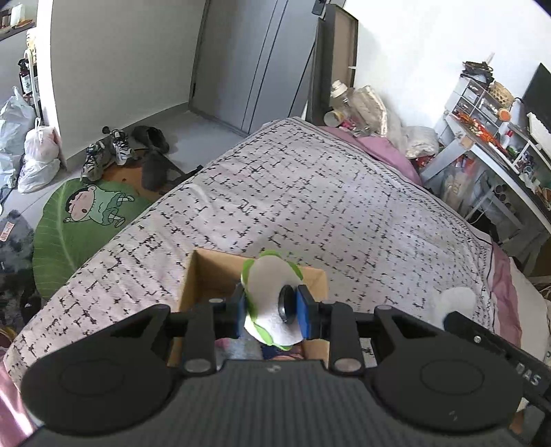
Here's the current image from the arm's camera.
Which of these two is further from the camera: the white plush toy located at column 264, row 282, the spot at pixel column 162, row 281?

the spot at pixel column 162, row 281

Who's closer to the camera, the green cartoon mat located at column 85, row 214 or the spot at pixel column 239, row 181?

the spot at pixel column 239, row 181

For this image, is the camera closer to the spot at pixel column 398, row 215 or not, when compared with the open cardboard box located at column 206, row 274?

no

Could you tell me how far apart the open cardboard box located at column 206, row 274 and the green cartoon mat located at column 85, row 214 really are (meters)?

around 0.869 meters

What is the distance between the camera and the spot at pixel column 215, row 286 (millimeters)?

around 316 millimeters

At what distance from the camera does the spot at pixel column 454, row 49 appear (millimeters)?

around 647 millimeters

